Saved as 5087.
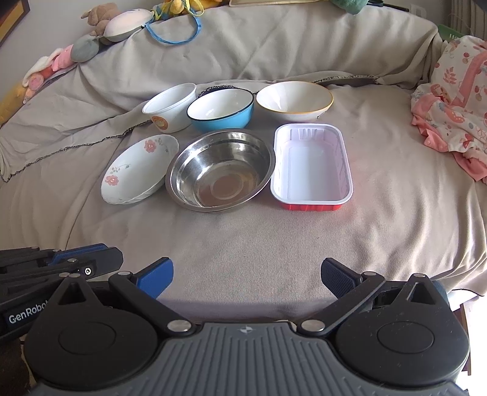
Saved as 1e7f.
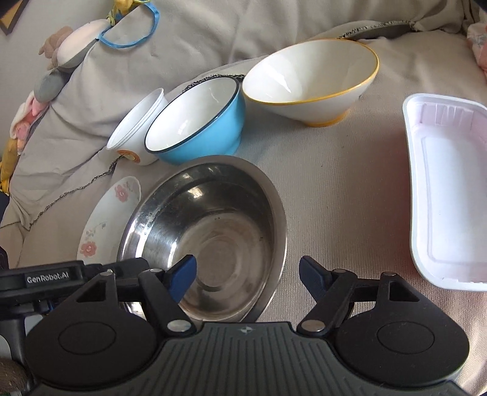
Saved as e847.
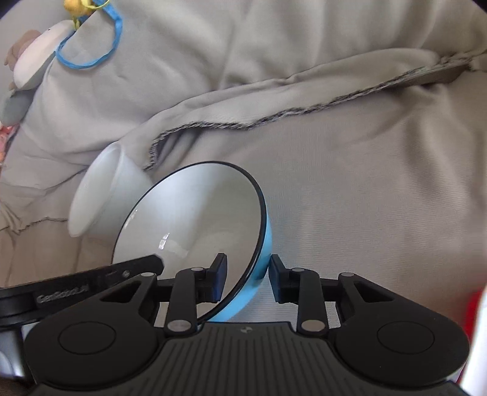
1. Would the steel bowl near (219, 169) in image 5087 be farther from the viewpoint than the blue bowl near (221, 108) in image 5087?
No.
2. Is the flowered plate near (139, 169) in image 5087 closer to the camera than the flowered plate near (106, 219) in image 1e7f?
No.
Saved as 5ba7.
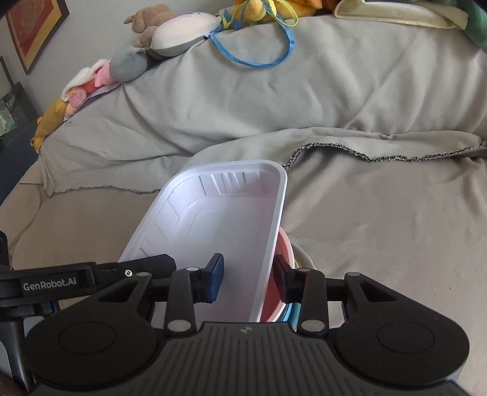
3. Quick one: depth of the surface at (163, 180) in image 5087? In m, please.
0.369 m.
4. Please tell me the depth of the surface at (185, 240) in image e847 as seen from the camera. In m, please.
0.177 m.
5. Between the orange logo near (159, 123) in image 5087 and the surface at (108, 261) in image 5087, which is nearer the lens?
The surface at (108, 261) in image 5087.
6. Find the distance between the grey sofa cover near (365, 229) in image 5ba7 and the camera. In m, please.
0.285 m.
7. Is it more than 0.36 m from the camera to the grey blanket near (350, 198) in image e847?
No.
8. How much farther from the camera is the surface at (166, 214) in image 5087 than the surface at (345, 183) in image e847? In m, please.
0.174 m.
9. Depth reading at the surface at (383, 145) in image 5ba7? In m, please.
0.375 m.
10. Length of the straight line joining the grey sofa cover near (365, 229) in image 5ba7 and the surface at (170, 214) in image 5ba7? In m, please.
0.252 m.
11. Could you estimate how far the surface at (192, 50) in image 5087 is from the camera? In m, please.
0.547 m.
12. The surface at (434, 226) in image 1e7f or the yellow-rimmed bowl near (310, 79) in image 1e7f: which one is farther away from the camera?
The yellow-rimmed bowl near (310, 79) in image 1e7f.
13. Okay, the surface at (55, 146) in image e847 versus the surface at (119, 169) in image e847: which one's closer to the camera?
The surface at (119, 169) in image e847.
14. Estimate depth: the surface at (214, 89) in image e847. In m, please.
0.327 m.
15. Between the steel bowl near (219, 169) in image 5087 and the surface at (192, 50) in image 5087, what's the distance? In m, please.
0.438 m.
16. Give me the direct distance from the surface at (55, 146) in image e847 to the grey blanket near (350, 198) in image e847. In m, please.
0.600 m.
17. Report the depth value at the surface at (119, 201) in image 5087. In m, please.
0.372 m.
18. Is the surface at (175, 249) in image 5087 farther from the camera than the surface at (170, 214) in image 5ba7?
Yes.
